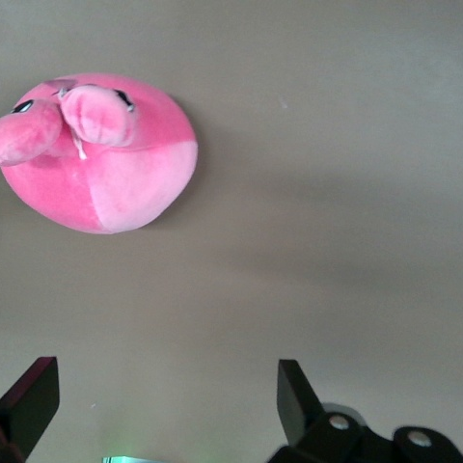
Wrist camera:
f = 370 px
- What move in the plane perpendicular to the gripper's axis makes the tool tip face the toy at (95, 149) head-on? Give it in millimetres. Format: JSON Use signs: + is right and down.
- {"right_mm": -68, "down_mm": -109}
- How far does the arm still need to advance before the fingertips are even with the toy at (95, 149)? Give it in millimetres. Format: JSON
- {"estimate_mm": 142}
